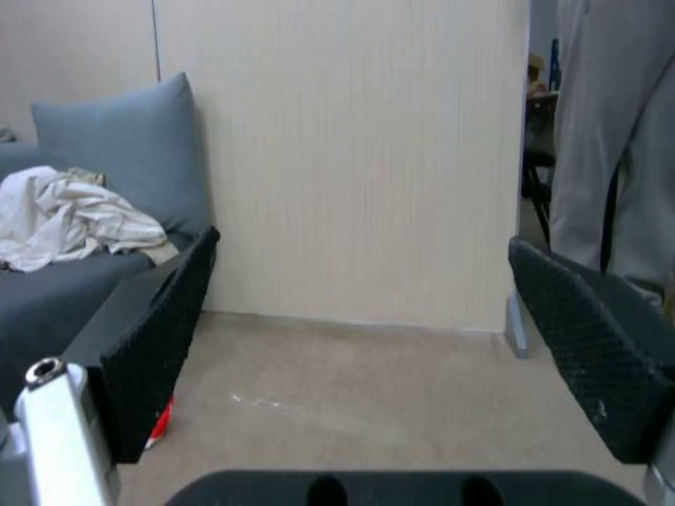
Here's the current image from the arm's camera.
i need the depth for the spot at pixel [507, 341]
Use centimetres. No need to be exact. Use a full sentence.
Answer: The distance between the lens and the spot at pixel [507, 341] is 111 centimetres.
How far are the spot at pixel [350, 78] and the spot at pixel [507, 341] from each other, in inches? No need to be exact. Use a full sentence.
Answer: A string stretched from the spot at pixel [350, 78] to the spot at pixel [507, 341] would measure 32 inches.
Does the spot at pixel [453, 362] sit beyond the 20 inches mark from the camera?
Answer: yep
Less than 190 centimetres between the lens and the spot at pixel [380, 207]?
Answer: yep
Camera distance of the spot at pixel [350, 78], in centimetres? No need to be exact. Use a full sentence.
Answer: From where the picture was taken, the spot at pixel [350, 78] is about 111 centimetres away.
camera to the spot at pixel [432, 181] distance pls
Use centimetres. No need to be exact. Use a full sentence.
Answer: The spot at pixel [432, 181] sits 111 centimetres from the camera.
